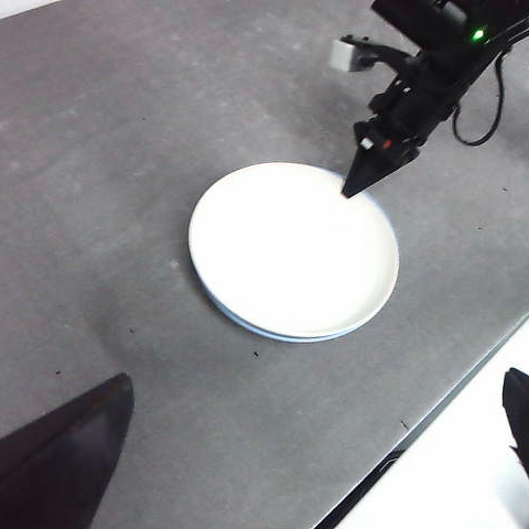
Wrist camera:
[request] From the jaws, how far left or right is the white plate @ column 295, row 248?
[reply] 2.7 cm to the left.
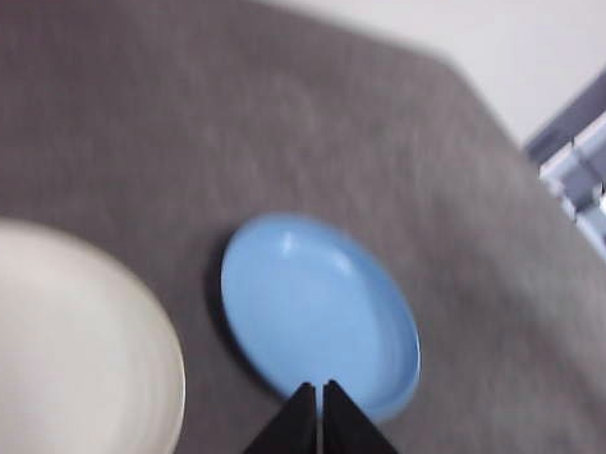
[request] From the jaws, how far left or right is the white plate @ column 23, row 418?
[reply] 16.9 cm to the left.
